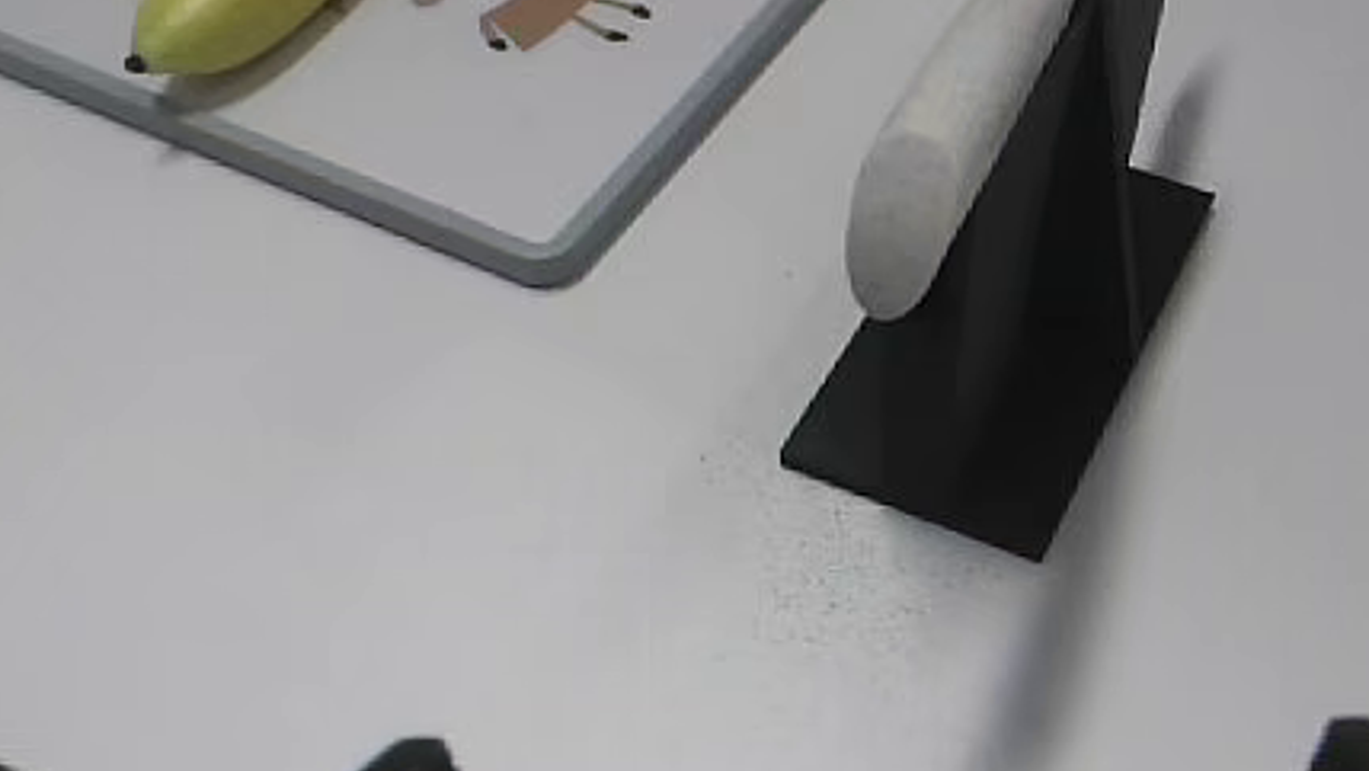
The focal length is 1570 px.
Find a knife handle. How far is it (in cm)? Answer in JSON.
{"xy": [938, 148], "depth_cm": 27.7}
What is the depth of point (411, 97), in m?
0.507
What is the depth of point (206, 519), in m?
0.412
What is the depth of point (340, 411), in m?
0.436
